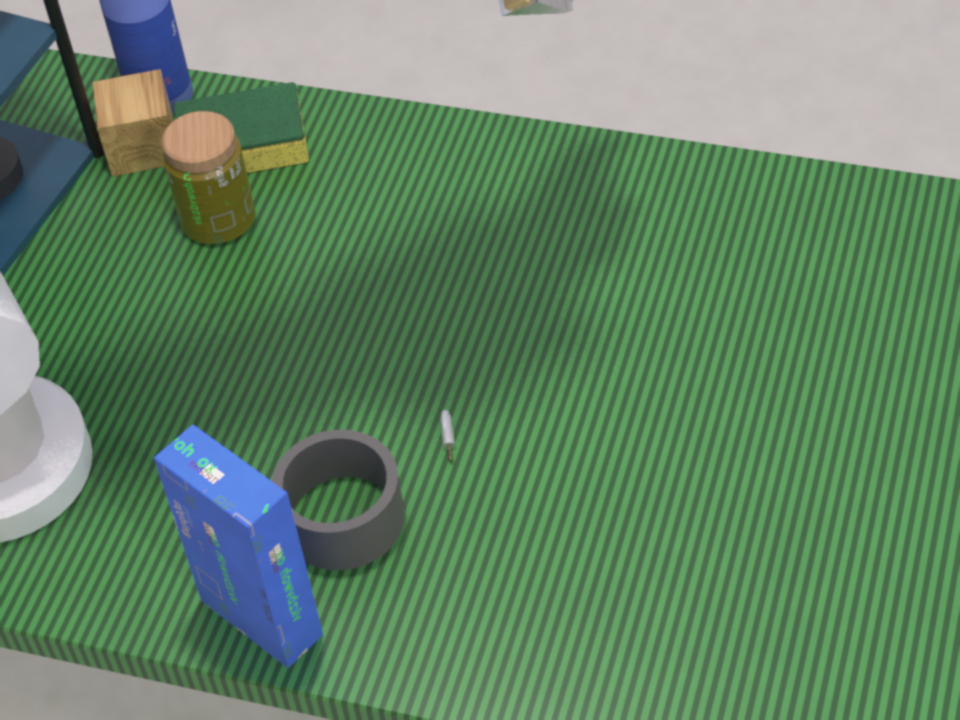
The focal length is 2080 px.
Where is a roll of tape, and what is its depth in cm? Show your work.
Location: (339, 462)
Endpoints: (318, 433), (370, 562)
Size in the image = √((370 - 318)² + (562 - 433)²) = 139 px
Actual size ≈ 10.3 cm
Distance from the camera = focal length × actual size / size in the image = 2080 × 10.3 / 139 = 154.1 cm
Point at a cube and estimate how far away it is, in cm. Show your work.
Location: (132, 120)
Endpoints: (126, 76), (144, 169)
Size in the image = √((144 - 126)² + (169 - 76)²) = 95 px
Actual size ≈ 8.0 cm
Distance from the camera = focal length × actual size / size in the image = 2080 × 8.0 / 95 = 175.2 cm
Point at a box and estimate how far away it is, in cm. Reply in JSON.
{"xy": [240, 544], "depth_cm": 136.1}
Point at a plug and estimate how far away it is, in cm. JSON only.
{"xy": [447, 433], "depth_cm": 157.2}
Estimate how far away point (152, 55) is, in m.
1.780
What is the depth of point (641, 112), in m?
2.884
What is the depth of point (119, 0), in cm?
173.4
